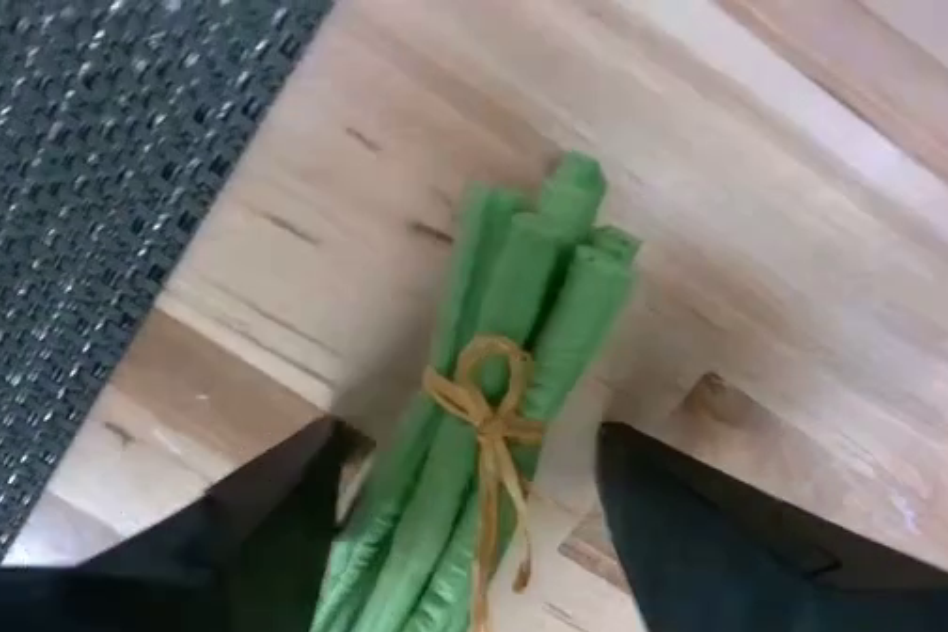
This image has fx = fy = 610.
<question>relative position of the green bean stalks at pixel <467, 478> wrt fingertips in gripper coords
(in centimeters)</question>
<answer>0.3 cm left, 0.0 cm down, 0.9 cm back</answer>
